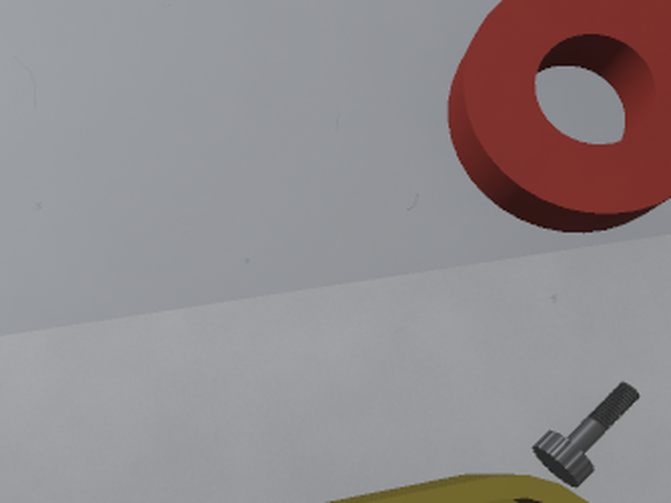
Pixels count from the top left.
depth from camera for the bolt at pixel (x=583, y=437)
1: 392 millimetres 2: 129 millimetres 3: 225 millimetres
3
depth from camera for the spot at pixel (x=645, y=35)
1: 133 millimetres 2: 248 millimetres
2
depth from camera for the spot at pixel (x=7, y=25)
1: 251 millimetres 2: 517 millimetres
1
depth from camera for the spot at pixel (x=301, y=501)
1: 156 millimetres 2: 321 millimetres 3: 223 millimetres
3
